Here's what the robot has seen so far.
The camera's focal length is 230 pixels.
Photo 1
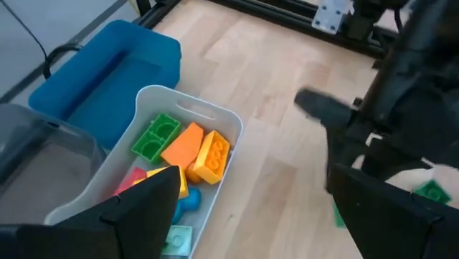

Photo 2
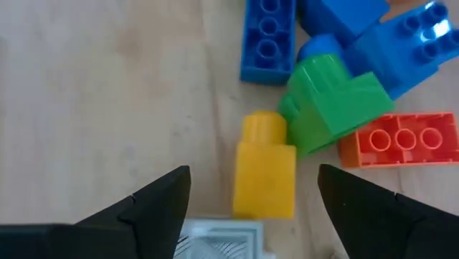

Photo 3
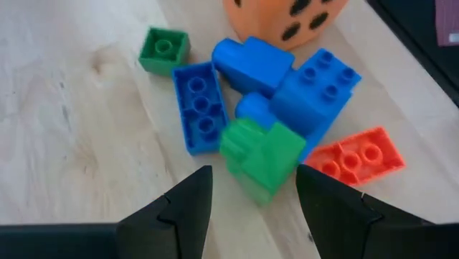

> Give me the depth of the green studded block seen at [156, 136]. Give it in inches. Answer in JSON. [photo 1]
{"result_in": 11.9}
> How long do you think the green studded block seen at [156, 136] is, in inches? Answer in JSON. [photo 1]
{"result_in": 2.5}
